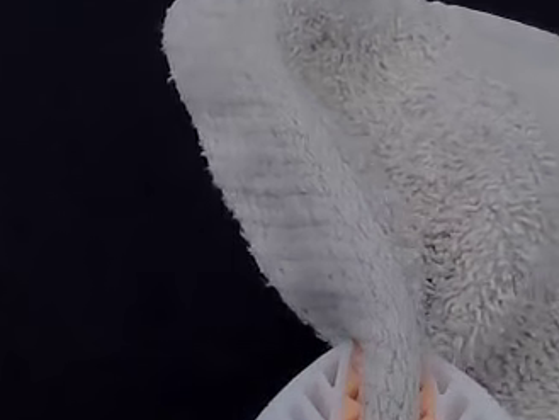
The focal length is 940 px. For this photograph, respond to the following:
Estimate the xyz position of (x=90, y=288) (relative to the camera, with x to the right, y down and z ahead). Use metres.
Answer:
(-0.044, 0.018, 0.210)

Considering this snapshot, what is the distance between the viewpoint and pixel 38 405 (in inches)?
7.64

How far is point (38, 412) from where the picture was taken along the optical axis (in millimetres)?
193

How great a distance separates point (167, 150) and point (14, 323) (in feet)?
0.191

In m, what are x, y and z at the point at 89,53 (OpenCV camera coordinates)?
(-0.053, -0.042, 0.249)

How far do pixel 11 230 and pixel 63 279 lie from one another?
2.0cm

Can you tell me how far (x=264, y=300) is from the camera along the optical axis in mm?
207

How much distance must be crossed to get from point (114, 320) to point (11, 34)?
9.8cm

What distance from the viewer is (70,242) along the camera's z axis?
0.216 metres

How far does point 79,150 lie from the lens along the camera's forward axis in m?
0.231

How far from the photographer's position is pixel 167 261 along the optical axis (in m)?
0.213

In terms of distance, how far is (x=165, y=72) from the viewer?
0.801ft

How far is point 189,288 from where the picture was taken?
20.9 centimetres

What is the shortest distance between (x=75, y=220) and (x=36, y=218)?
0.010 m

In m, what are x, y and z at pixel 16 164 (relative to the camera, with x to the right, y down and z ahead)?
(-0.068, -0.012, 0.229)

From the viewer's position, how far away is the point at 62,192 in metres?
0.224
